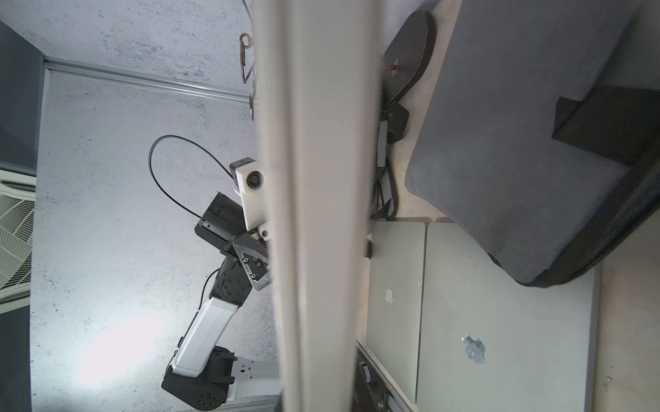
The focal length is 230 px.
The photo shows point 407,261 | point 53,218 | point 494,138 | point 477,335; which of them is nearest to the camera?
point 494,138

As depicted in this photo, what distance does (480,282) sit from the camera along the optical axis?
29.3 centimetres

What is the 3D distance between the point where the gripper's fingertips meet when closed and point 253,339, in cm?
79.9

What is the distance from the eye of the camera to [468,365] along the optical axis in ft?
1.007

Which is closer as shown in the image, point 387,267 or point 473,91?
point 473,91

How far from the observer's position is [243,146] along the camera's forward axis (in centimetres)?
78.1

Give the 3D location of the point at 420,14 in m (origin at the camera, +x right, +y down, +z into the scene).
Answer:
(0.168, -0.332, 0.410)

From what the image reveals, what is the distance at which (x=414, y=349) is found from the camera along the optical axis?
16.42 inches

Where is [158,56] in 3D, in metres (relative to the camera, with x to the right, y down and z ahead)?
(-0.458, -0.402, 0.629)

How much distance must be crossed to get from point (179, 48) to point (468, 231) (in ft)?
2.534

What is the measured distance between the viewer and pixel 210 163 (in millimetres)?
753

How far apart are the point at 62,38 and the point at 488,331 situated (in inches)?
41.49

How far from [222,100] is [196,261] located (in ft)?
1.635

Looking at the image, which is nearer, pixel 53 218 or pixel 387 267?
pixel 387 267

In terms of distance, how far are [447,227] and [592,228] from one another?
0.185m

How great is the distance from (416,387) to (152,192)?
831 millimetres

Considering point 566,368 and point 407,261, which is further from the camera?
point 407,261

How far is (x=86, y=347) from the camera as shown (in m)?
0.651

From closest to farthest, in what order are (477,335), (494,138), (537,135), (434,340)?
(537,135) < (494,138) < (477,335) < (434,340)

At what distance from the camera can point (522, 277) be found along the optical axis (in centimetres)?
20.9

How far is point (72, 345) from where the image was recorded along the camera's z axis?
0.644 m

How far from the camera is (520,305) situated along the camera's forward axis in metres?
0.246

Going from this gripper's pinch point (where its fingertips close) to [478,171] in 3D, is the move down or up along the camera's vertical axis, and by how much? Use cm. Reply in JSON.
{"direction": "up", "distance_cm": 9.7}

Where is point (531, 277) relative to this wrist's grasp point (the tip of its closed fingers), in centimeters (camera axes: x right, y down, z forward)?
(17.9, 0.0, 10.6)

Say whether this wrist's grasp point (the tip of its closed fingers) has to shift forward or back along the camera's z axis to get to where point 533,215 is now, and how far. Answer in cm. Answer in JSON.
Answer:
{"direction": "forward", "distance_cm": 11.0}

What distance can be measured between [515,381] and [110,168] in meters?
0.990

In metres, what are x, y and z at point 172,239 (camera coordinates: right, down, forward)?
(-0.479, 0.071, 0.718)
